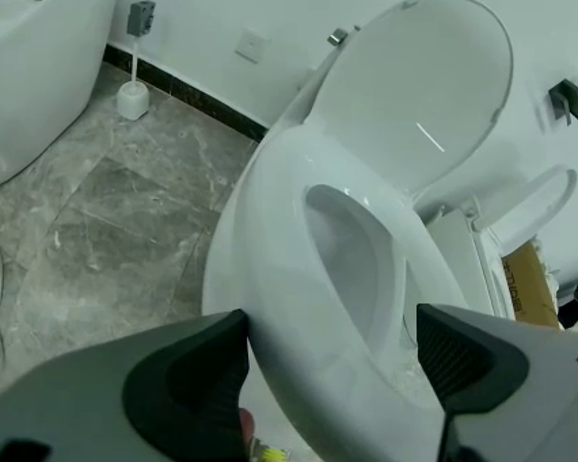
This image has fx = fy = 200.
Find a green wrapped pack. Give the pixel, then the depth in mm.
Green wrapped pack not visible
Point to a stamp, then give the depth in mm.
Can't see any stamp
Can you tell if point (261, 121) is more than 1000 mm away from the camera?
Nope
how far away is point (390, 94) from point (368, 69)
Roughly 61 mm
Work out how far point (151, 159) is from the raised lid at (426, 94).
Roughly 790 mm
